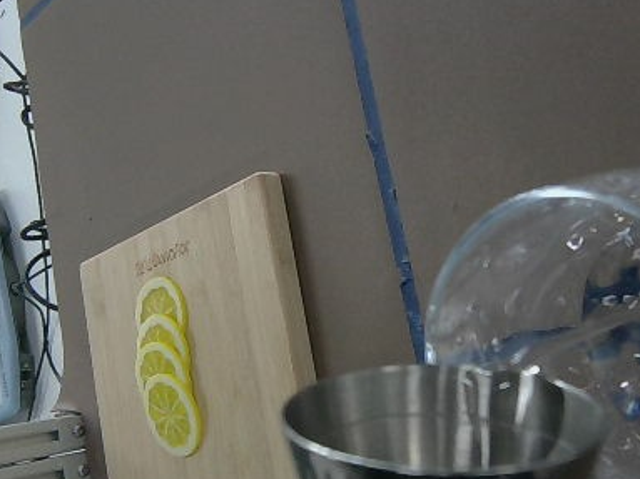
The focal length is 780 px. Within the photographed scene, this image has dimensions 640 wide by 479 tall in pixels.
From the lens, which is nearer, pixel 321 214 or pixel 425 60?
pixel 425 60

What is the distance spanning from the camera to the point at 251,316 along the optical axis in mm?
490

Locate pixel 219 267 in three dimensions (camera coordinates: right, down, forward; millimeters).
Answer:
(-65, 19, 514)

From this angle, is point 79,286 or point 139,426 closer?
point 139,426

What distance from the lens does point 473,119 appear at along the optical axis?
388mm

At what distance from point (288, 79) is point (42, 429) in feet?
1.188

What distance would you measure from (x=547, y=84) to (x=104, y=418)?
0.438 m

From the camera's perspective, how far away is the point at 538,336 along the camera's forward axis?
0.190 m

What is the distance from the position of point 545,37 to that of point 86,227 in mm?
445

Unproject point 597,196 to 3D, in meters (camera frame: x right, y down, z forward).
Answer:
(0.050, -0.008, 0.139)

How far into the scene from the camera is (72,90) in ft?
2.270

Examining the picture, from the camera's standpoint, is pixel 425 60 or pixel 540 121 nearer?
pixel 540 121

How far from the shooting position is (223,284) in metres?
0.511

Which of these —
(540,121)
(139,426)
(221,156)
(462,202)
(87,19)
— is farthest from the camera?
(87,19)

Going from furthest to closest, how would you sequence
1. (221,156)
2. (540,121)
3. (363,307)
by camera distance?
(221,156), (363,307), (540,121)

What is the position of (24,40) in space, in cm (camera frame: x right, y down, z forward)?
(-27.8, -18.7, 76.1)

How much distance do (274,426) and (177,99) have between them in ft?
0.823

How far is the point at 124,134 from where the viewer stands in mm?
630

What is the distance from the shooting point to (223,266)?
0.511 metres

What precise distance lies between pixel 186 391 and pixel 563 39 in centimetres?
33.1

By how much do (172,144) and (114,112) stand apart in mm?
90

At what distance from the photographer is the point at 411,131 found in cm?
41.7

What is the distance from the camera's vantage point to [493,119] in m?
0.380
